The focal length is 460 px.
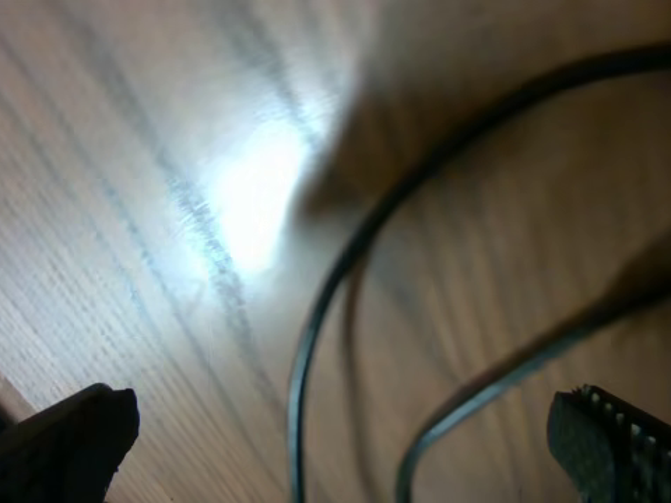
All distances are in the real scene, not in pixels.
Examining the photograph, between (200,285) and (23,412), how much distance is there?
12.6cm

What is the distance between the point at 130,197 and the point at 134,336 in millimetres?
53

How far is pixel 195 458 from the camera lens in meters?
0.184

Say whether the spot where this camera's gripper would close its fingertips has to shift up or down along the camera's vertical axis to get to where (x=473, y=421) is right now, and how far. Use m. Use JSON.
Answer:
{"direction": "down", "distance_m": 0.019}

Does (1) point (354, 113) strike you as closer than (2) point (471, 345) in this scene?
Yes

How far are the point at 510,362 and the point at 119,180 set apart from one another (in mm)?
124

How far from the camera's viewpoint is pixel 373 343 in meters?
0.136

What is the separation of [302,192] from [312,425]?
0.086 m

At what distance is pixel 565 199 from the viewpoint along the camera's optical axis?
10.5 centimetres

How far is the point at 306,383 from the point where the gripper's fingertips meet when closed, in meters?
0.057

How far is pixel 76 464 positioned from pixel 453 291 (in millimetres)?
93

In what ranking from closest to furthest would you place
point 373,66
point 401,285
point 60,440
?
1. point 60,440
2. point 373,66
3. point 401,285

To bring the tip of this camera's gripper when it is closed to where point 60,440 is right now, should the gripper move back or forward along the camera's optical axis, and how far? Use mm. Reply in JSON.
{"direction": "back", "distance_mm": 18}

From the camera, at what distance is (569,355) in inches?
4.83

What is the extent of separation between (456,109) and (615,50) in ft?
0.108

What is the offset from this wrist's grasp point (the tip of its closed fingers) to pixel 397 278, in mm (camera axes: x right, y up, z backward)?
(16, 26, -30)

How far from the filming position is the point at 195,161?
0.407 ft

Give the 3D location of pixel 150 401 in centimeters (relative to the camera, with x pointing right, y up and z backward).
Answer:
(-7.1, -5.8, -17.5)

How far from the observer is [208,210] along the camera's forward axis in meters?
0.130

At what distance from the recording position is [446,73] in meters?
0.099

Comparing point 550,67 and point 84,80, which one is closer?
point 550,67

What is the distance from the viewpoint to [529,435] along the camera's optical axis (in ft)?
0.452

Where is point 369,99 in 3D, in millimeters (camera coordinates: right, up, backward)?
(8, 35, -106)

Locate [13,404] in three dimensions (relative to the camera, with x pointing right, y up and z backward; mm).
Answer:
(-140, -67, -199)

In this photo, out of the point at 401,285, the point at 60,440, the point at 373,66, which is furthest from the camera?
the point at 401,285

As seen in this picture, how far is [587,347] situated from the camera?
0.120 metres

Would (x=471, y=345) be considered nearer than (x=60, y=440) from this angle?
No
